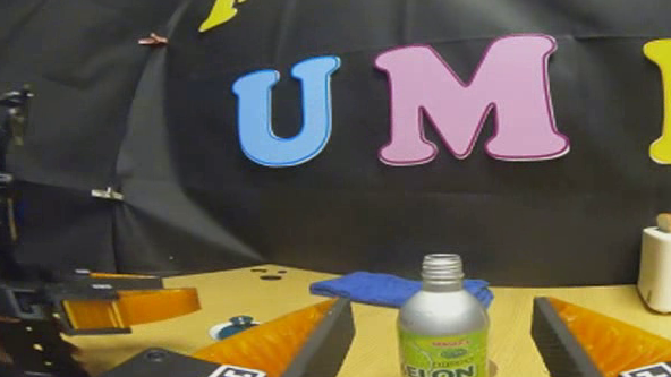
Q: Let me know the depth of the bottle located at <441, 346>.
A: 21.5 centimeters.
Q: Which is farther away in this picture, the spot at pixel <232, 42> or the spot at pixel <526, 138>?
A: The spot at pixel <232, 42>.
Q: Check: the spot at pixel <500, 271> nearer than 100 centimeters to camera?
A: Yes.
